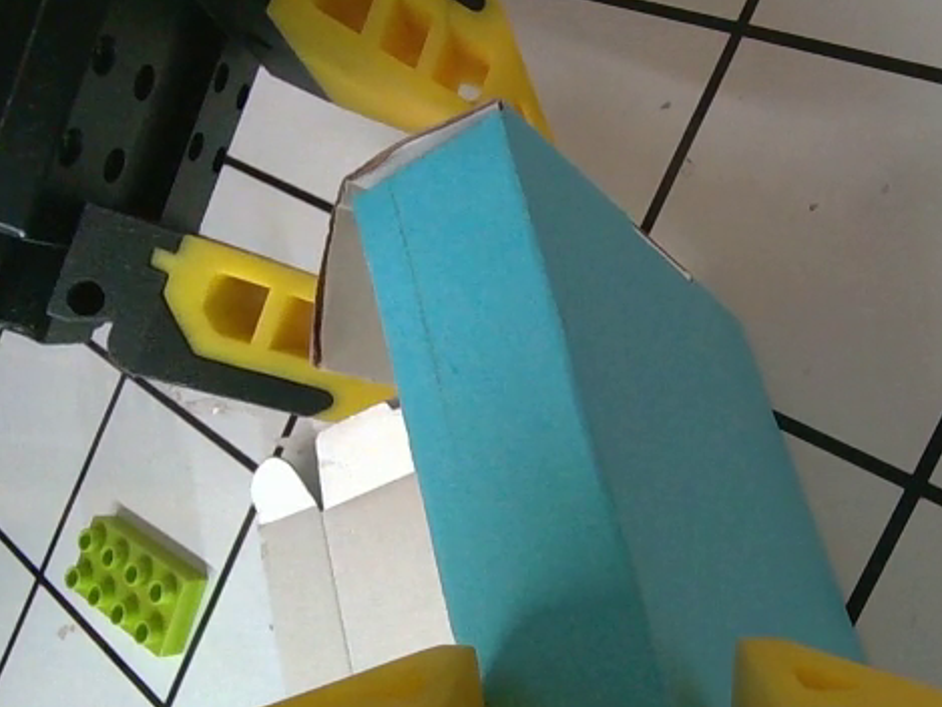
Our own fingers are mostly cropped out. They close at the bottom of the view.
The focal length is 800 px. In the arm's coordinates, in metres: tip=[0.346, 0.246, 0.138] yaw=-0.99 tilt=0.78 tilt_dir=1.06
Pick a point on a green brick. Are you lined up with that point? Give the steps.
Green brick: pixel (129, 575)
Going straight down, the gripper lands at: (603, 684)
Error right in the picture ~ -0.252 m
Error up in the picture ~ 0.013 m
Picture right, in the arm's axes = (cos(yaw), sin(yaw)) = (cos(-0.99), sin(-0.99)) = (0.549, -0.836)
Picture up, in the arm's axes = (-sin(yaw), cos(yaw)) = (0.836, 0.549)
Move = error right * picture right + error up * picture up = -0.252 * (0.549, -0.836) + 0.013 * (0.836, 0.549) = (-0.127, 0.218) m
Target = tip + move = (0.346, 0.246) + (-0.127, 0.218) = (0.219, 0.464) m
Length of the move = sqrt((-0.127)**2 + 0.218**2) = 0.252 m
Lined up (within 0.02 m)? 0.252 >= 0.02, so no
